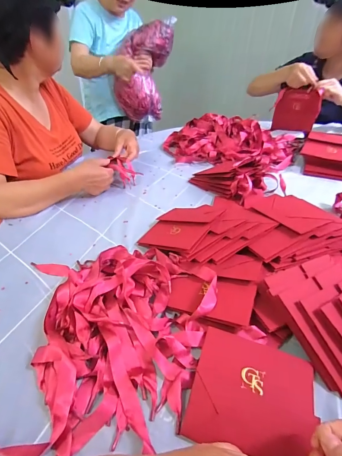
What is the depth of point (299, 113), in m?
1.02
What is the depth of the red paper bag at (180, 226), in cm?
57.8
